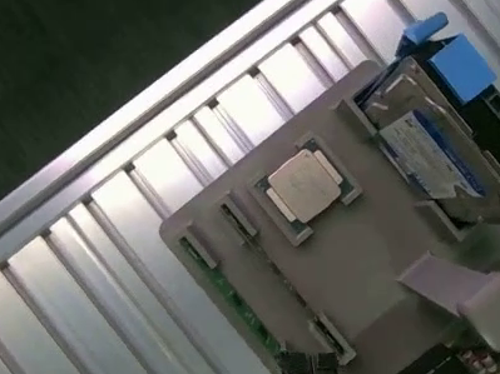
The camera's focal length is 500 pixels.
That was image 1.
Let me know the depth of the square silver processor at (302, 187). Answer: Looks like 0.352 m.
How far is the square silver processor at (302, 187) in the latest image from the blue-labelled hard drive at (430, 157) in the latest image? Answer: Around 0.100 m, point to point.
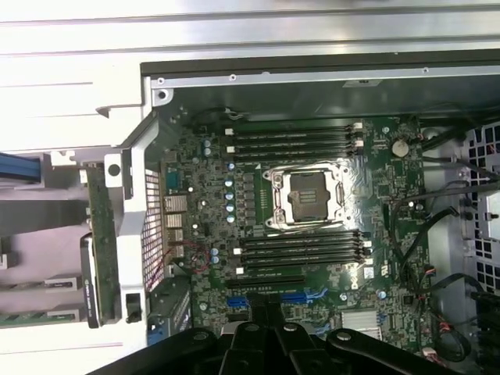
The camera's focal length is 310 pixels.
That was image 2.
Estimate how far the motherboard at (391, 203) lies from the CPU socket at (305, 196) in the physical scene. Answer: Looks like 0.105 m.
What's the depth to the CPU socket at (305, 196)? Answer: Depth: 0.361 m.
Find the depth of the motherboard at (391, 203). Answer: It's about 0.366 m away.
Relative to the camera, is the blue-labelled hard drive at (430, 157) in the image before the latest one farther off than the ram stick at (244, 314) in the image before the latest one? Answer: No.
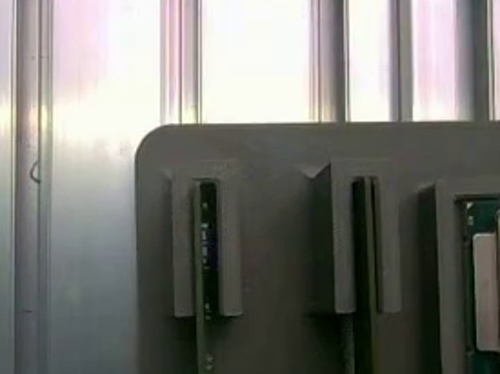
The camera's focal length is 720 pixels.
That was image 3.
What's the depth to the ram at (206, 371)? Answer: Estimated at 0.160 m.
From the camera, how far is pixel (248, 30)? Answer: That's 0.202 m.
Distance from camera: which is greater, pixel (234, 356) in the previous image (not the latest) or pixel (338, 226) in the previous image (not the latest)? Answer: Pixel (338, 226) in the previous image (not the latest) is the farther one.
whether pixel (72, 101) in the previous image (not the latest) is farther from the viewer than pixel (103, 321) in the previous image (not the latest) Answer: Yes.
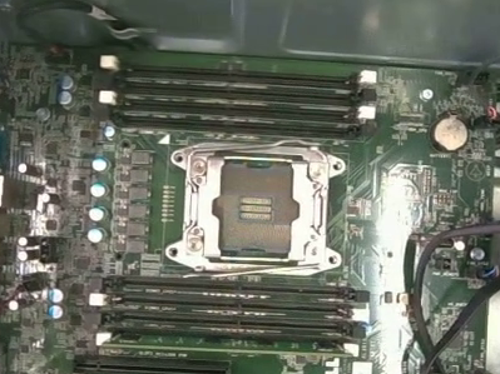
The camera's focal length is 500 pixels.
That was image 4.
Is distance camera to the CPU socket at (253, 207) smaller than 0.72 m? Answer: Yes.
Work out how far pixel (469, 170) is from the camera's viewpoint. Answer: That's 0.307 m.
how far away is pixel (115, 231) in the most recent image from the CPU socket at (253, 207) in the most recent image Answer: That's roughly 0.085 m.
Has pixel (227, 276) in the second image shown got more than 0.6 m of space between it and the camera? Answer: No.
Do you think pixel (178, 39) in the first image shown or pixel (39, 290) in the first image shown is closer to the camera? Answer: Pixel (39, 290) in the first image shown is closer to the camera.
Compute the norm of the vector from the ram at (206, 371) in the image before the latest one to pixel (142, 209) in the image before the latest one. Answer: roughly 0.047 m
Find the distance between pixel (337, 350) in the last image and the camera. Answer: Pixel (337, 350) in the last image sits about 0.290 m away.
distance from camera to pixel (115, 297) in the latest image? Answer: Roughly 0.286 m from the viewpoint.
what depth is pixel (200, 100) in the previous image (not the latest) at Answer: Looks like 0.197 m.
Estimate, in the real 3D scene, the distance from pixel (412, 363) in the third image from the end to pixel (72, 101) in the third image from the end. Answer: The distance is about 0.425 m.
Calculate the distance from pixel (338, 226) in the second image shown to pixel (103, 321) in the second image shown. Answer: 0.271 m or so.
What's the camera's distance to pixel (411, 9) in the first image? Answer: Its depth is about 0.374 m.
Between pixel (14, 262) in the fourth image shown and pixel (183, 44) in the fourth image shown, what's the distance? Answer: I get 0.166 m.
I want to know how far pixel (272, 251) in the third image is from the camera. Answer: Its depth is about 0.184 m.
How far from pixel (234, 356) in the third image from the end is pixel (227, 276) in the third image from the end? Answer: Estimated: 0.279 m.
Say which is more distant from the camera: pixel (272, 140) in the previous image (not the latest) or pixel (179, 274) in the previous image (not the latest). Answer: Pixel (272, 140) in the previous image (not the latest) is further away.
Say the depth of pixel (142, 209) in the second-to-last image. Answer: It's about 0.184 m away.
